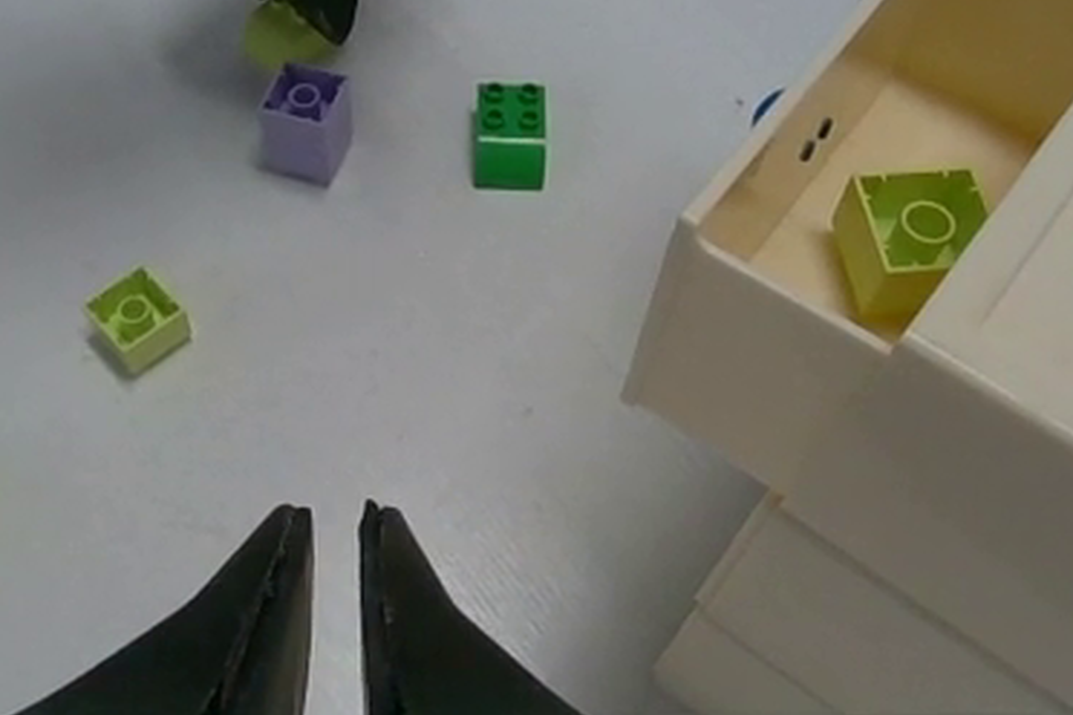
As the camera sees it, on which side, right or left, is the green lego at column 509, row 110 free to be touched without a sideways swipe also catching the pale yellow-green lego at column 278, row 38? Right.
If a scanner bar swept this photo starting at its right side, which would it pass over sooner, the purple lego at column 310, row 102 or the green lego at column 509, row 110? The green lego.
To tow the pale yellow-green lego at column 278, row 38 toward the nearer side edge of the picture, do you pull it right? No.
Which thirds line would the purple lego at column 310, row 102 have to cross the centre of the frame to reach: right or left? Right.
